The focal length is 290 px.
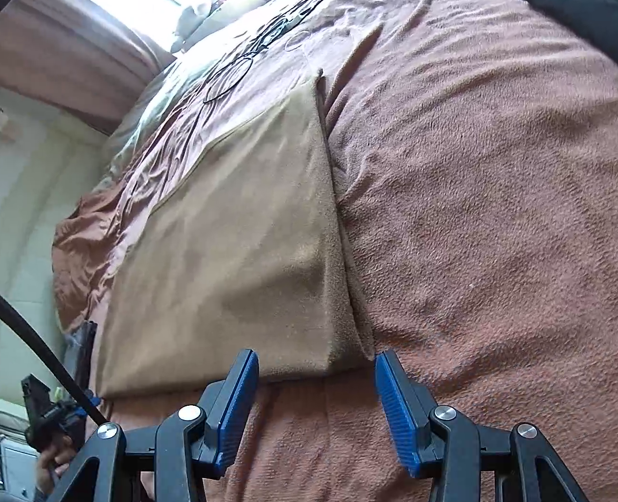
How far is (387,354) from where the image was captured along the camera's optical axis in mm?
108

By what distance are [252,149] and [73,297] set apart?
876 mm

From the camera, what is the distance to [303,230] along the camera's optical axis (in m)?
0.190

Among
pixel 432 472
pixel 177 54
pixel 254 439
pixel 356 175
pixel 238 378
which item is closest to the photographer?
pixel 432 472

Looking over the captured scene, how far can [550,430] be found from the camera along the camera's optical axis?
0.262 ft

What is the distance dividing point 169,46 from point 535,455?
183.7 centimetres

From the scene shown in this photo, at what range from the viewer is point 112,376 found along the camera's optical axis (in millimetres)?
326

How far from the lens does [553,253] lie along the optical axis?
0.111 metres

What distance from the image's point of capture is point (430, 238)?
0.538 ft

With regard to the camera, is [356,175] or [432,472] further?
[356,175]

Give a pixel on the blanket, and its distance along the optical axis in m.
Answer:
(511, 207), 0.136 m

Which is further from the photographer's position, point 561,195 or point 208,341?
point 208,341

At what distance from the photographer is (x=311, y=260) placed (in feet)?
0.571

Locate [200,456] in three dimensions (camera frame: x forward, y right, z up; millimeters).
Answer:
(61, -29, -53)

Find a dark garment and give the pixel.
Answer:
(606, 22)

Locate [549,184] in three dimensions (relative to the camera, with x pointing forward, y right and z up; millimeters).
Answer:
(123, 133, 41)

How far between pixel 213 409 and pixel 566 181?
197mm

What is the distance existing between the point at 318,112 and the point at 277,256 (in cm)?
15.0

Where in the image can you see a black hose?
[11, 312]

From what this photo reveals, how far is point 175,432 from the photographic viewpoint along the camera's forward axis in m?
0.064
